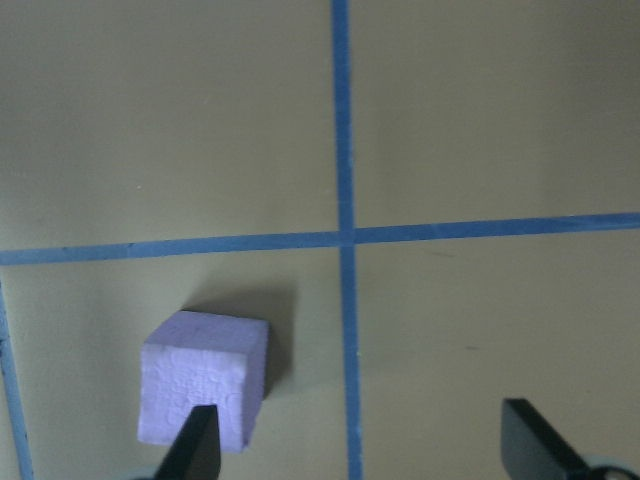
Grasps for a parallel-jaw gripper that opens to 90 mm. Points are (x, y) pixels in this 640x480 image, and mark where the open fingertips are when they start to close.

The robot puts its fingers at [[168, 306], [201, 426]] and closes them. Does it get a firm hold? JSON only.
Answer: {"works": true}

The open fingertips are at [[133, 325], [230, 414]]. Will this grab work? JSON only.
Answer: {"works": false, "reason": "finger_hits_object"}

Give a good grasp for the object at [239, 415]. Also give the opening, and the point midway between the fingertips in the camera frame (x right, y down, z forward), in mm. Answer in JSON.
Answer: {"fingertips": [[208, 424], [225, 306]], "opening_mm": 74, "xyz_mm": [-62, 74, 268]}

